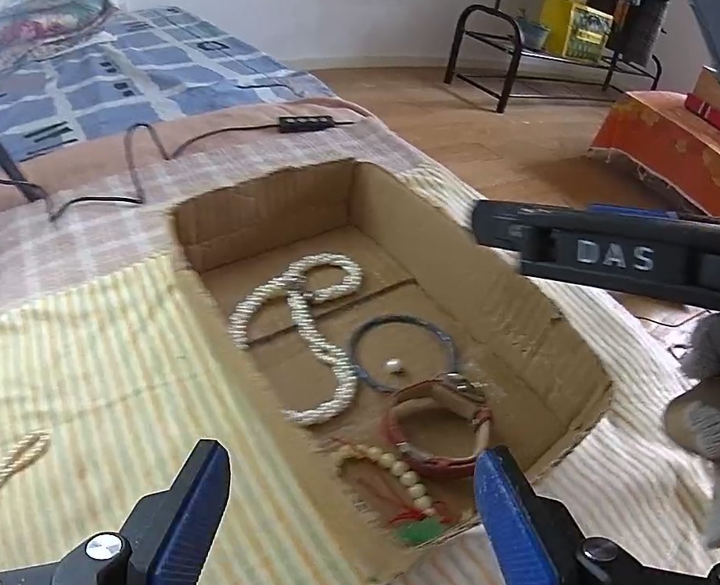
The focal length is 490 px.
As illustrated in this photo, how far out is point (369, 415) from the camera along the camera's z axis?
276 mm

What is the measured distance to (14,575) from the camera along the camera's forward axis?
59 millimetres

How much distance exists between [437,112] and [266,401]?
5.208 ft

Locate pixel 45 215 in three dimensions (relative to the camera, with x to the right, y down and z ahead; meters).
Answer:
(-0.290, -0.076, 0.381)

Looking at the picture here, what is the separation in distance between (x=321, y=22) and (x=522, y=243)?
1858 mm

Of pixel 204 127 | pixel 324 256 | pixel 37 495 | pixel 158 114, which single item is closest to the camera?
pixel 37 495

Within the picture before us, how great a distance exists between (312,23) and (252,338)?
172.2 centimetres

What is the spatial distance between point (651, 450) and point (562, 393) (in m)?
0.089

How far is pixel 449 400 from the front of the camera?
267 mm

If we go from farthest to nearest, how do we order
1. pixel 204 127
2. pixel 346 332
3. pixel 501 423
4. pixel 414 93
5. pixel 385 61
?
pixel 385 61
pixel 414 93
pixel 204 127
pixel 346 332
pixel 501 423

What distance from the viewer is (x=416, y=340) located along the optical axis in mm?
326

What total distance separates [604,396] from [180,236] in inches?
11.21

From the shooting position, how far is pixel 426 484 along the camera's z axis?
24.4cm

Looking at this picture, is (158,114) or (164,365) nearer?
(164,365)

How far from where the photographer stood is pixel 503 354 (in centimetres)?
31.8

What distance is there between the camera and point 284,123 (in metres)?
0.557

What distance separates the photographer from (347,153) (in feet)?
1.726

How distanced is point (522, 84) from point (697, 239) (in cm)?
233.5

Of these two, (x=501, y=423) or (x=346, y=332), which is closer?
(x=501, y=423)

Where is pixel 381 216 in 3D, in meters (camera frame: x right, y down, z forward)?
(0.017, -0.060, 0.380)

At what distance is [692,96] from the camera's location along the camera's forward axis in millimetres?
1407

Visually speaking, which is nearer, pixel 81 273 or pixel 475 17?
pixel 81 273

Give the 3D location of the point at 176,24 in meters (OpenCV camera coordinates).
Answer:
(-0.468, -0.706, 1.072)
